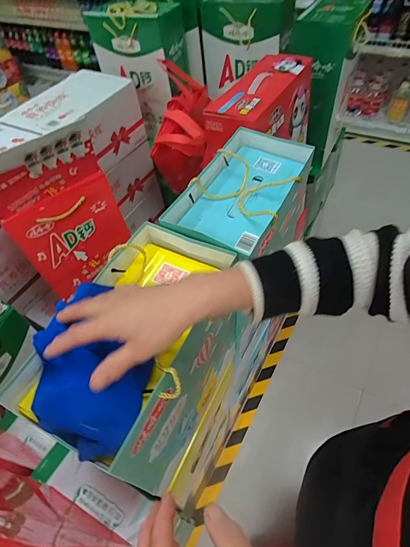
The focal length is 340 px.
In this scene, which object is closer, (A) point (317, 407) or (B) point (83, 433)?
(B) point (83, 433)

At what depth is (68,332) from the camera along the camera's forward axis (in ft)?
1.163

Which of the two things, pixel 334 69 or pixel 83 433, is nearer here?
pixel 83 433

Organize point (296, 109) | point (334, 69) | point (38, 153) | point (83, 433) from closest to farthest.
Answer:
1. point (83, 433)
2. point (38, 153)
3. point (296, 109)
4. point (334, 69)

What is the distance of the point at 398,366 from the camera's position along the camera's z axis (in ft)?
4.320

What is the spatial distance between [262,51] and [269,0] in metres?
0.132

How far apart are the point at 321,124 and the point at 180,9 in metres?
0.566

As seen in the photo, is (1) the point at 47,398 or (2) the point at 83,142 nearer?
(1) the point at 47,398

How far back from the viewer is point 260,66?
0.818 m

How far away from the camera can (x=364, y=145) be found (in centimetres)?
232.7

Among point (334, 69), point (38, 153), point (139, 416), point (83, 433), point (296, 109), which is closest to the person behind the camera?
point (83, 433)

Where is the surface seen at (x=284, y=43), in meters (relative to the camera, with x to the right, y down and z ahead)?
(0.272, -0.788, 1.156)

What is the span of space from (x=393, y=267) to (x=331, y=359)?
1.179 metres

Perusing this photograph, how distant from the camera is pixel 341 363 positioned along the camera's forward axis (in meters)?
1.383

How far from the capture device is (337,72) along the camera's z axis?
90.8cm

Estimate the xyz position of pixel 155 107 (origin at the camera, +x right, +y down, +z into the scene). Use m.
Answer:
(-0.175, -0.587, 1.212)

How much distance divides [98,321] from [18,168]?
47.2 centimetres

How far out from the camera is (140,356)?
33.2 cm

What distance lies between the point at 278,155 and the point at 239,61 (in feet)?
2.160

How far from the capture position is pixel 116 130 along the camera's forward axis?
1.059 metres

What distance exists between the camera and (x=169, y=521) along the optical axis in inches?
10.01

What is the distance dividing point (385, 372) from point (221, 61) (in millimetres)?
1300

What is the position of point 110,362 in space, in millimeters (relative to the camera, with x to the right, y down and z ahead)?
(-91, 85, 333)
